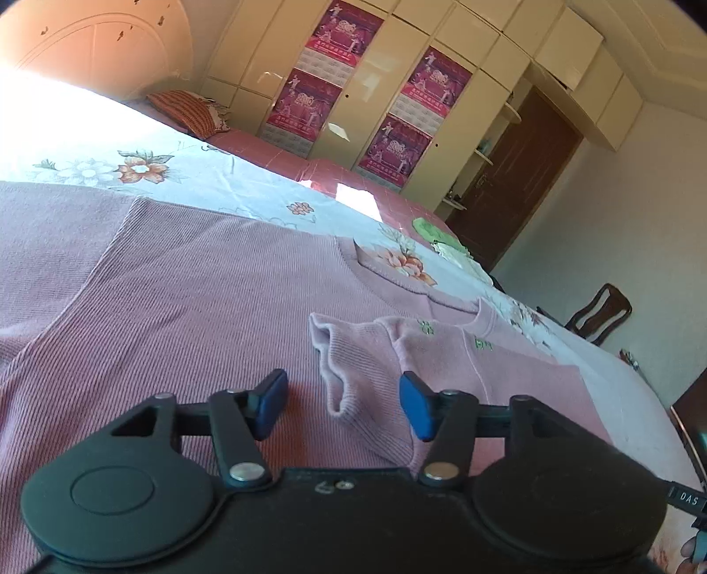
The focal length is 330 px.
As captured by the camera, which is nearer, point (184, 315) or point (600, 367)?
point (184, 315)

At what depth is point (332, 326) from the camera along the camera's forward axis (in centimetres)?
19.1

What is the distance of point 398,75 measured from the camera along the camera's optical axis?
1.887 meters

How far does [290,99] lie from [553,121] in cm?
247.9

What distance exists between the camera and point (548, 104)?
90.07 inches

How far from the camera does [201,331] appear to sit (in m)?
0.153

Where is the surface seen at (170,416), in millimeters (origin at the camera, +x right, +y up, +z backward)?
(-50, -34, -81)

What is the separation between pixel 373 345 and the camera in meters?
0.200

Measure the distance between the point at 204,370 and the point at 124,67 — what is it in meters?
1.516

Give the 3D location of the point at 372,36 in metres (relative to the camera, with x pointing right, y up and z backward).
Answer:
(0.184, 1.793, -1.702)

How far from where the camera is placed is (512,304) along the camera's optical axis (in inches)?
17.07

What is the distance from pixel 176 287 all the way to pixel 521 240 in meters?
3.640

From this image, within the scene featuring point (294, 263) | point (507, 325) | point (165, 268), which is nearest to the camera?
point (165, 268)

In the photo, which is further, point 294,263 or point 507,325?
point 507,325

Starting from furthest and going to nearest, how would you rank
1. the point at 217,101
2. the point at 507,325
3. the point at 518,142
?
the point at 518,142 → the point at 217,101 → the point at 507,325

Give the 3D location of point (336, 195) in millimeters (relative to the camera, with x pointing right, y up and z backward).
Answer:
(-37, 413, -1261)

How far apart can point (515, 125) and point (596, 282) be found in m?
1.601

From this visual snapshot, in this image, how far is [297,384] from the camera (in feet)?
0.523

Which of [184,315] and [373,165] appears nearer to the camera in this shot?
[184,315]

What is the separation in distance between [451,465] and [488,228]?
343.0 cm

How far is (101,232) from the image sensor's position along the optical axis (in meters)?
0.159

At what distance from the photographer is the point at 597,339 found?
6.396 ft

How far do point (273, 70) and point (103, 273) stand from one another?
2.323 m
